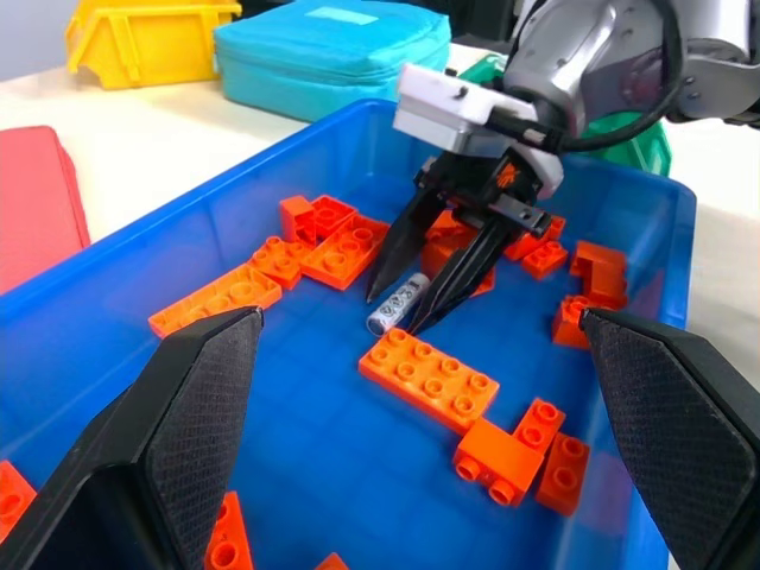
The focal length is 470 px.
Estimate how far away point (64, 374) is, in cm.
19.7
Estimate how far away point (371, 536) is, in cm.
17.1
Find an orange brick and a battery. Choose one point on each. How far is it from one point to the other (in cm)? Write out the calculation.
Orange brick: pixel (444, 388), depth ~ 20.9 cm
Battery: pixel (399, 303), depth ~ 24.8 cm
Difference across the image ~ 4.1 cm
Depth difference = 24.8 - 20.9 = 3.9 cm
Distance = sqrt(difference across the image**2 + depth difference**2) = sqrt(4.1**2 + 3.9**2) = 5.7 cm
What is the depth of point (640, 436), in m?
0.078
